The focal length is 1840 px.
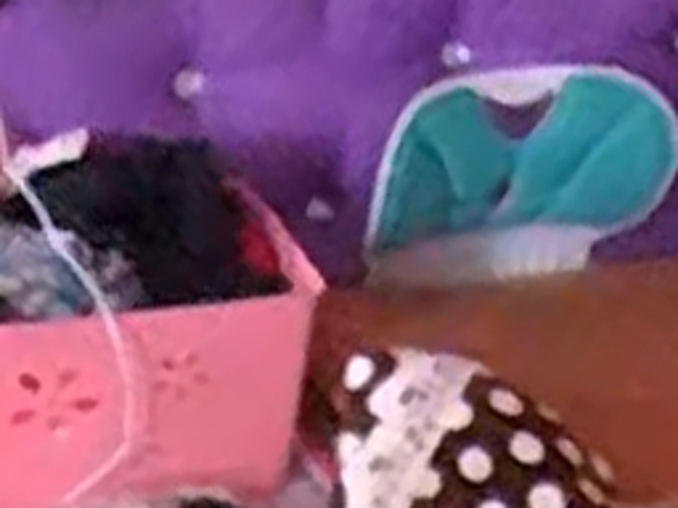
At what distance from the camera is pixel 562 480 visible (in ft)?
5.002

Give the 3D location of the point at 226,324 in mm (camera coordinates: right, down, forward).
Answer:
(-99, 62, 1623)

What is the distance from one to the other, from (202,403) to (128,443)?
76 millimetres

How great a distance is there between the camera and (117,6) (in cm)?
189.2

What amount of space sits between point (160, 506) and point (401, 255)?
1.478 feet

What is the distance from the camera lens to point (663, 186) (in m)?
1.996

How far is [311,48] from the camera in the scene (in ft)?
6.383

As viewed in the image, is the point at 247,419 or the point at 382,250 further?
the point at 382,250

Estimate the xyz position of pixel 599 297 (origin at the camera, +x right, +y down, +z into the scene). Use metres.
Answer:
(0.271, 0.047, 1.980)

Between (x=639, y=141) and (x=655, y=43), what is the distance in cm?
15.0

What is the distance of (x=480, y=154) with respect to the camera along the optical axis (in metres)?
1.897

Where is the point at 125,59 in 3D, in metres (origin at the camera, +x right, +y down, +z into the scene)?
(-0.221, -0.202, 1.903)

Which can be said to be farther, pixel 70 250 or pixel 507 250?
pixel 507 250

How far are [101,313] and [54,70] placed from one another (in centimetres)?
39.6

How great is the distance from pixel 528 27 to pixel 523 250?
0.787ft

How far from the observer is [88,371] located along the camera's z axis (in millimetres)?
1585

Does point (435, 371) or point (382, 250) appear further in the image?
point (382, 250)

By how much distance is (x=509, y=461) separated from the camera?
5.003 ft

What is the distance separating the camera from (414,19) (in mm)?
1975

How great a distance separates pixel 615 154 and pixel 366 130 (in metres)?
0.256

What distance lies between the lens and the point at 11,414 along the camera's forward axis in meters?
1.571
